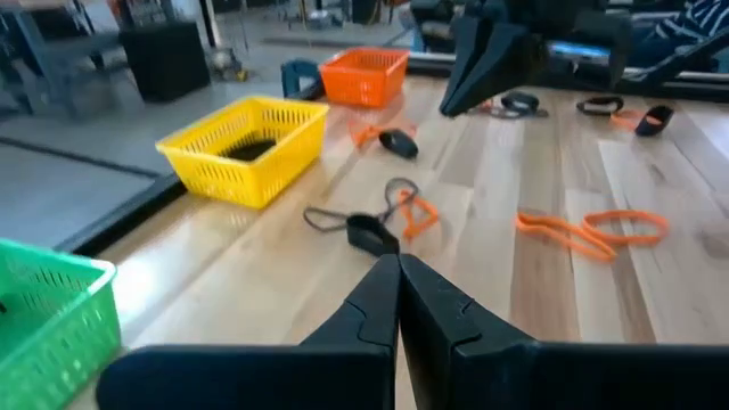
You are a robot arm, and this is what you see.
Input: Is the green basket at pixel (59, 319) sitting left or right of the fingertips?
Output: Left.
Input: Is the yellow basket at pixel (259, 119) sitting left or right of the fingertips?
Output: Left.
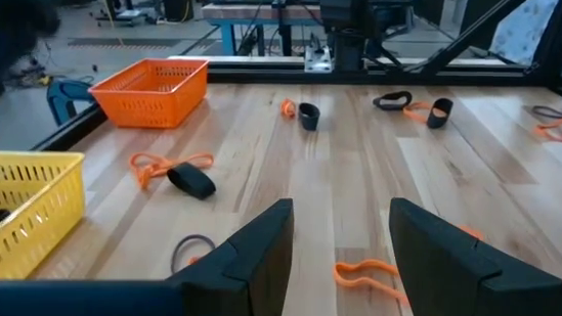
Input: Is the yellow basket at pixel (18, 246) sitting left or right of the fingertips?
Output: Left.
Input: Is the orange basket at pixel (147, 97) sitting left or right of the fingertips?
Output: Left.
